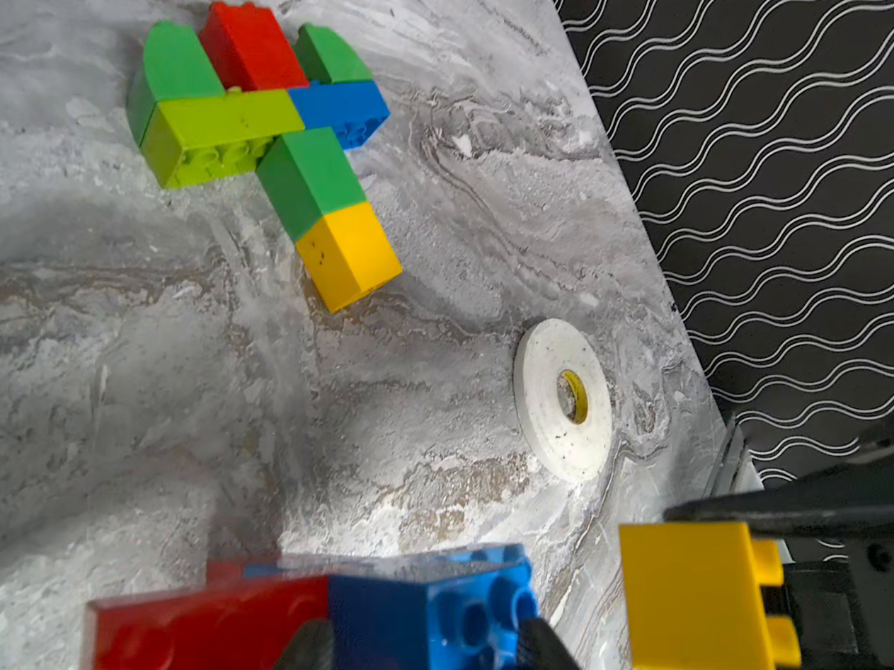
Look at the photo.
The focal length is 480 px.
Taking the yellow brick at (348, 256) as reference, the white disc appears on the right side in the photo.
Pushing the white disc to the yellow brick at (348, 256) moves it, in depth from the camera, closer
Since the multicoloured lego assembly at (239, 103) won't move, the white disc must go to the left in the image to meet it.
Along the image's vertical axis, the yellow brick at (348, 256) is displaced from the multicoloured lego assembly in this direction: down.
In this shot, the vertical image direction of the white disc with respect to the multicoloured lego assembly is down.
